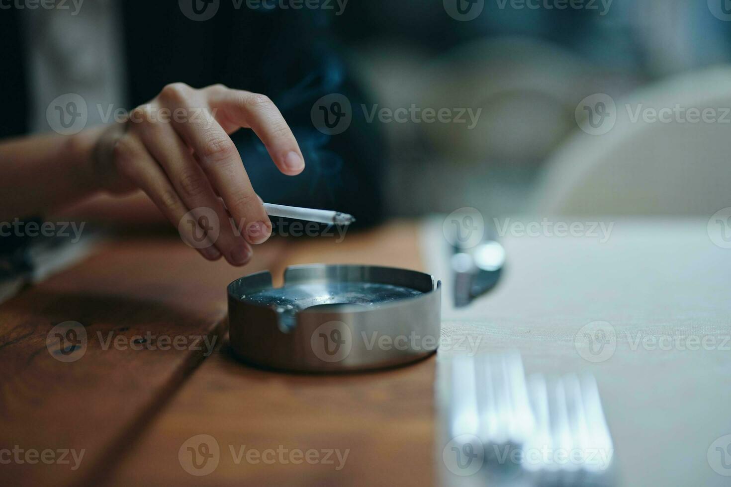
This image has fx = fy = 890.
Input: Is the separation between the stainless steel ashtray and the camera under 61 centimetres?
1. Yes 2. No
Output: 1
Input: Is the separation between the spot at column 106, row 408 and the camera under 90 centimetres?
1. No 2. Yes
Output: 2
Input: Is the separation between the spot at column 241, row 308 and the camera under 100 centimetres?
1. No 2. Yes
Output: 2
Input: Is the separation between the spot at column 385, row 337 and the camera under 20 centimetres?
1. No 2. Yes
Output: 1
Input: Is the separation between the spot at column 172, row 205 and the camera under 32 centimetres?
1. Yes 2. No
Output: 2
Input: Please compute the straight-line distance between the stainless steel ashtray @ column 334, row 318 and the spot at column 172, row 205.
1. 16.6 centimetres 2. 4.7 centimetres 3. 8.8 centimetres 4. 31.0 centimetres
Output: 1
